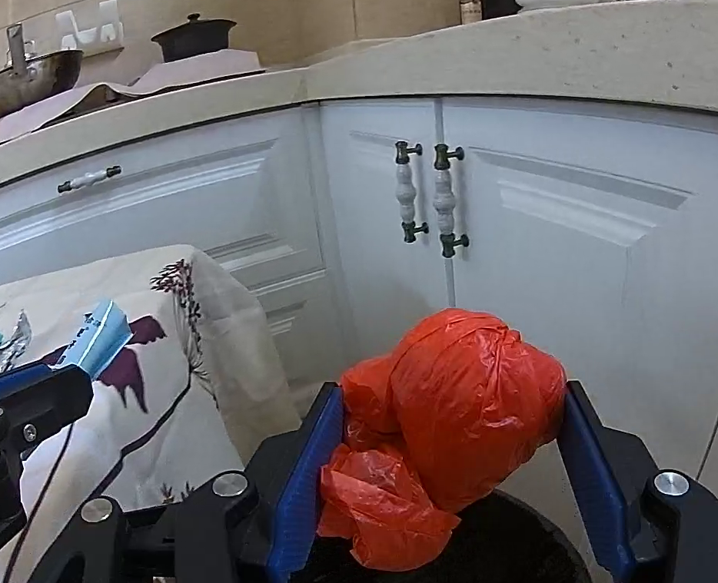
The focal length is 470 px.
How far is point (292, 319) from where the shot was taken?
930 mm

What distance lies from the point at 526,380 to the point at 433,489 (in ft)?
0.111

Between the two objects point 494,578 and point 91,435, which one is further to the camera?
point 494,578

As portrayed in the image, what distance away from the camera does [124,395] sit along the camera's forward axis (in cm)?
25.9

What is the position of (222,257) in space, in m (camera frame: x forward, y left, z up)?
(0.828, 0.247, 0.058)

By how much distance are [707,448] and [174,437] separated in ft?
1.251

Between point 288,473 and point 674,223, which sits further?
point 674,223

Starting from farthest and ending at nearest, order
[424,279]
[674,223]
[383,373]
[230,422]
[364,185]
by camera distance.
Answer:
[364,185] → [424,279] → [230,422] → [674,223] → [383,373]

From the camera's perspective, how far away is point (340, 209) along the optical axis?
0.838m

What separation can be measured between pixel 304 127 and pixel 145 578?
0.806 meters

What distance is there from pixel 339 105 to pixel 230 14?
0.727 metres

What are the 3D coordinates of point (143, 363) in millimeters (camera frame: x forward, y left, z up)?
(298, 149, -49)

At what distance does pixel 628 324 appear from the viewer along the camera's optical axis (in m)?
0.307

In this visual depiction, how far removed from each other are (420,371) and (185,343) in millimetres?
329

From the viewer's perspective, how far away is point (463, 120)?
16.75 inches

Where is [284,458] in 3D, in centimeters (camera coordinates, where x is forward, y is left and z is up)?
(9.1, 1.6, -3.3)

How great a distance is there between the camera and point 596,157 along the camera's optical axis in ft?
0.951

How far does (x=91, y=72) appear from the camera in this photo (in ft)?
3.438

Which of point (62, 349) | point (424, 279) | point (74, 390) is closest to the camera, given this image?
point (74, 390)

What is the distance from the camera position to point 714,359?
0.240m

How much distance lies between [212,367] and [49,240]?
17.23 inches

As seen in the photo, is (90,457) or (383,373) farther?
(90,457)

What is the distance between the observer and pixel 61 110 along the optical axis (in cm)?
66.3
